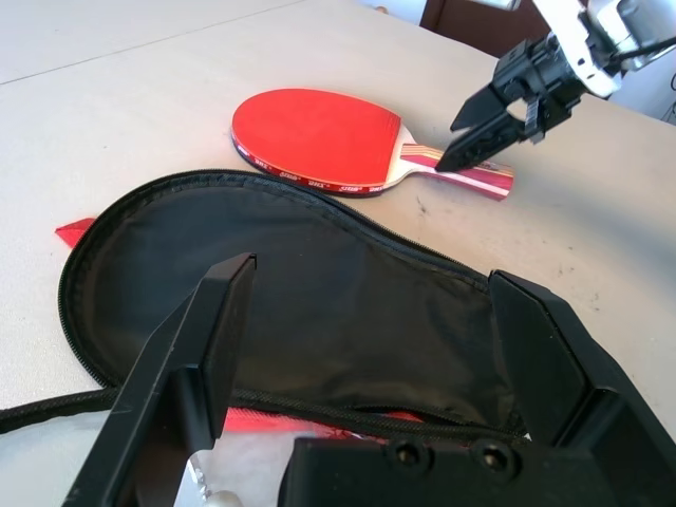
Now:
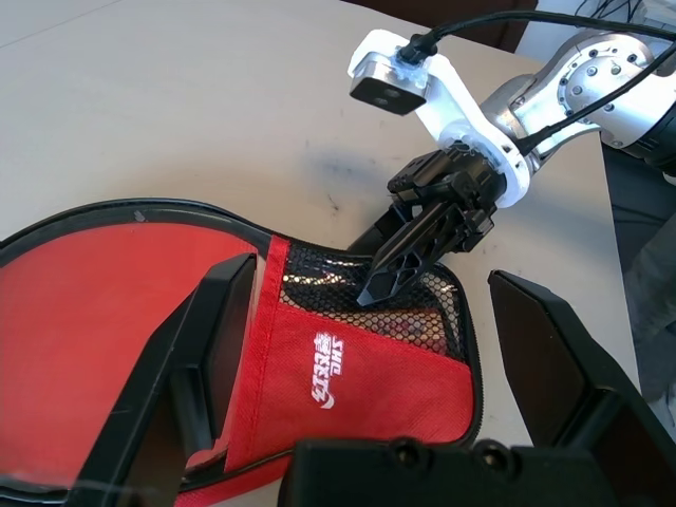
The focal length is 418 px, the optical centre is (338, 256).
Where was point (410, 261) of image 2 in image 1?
moved
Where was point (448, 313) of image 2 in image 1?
hidden
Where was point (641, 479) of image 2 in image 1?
on the gripper
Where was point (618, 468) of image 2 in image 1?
on the gripper
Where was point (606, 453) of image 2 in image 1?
on the gripper
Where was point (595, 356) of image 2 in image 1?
on the gripper
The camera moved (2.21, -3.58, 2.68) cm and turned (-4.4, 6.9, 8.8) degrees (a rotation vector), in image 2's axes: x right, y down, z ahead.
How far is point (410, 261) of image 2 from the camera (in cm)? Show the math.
In image 1: it moved, so can't triangulate
Depth by eye: about 24.3 cm
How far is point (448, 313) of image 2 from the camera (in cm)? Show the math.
In image 1: hidden, so can't triangulate
Depth by eye: about 26.0 cm
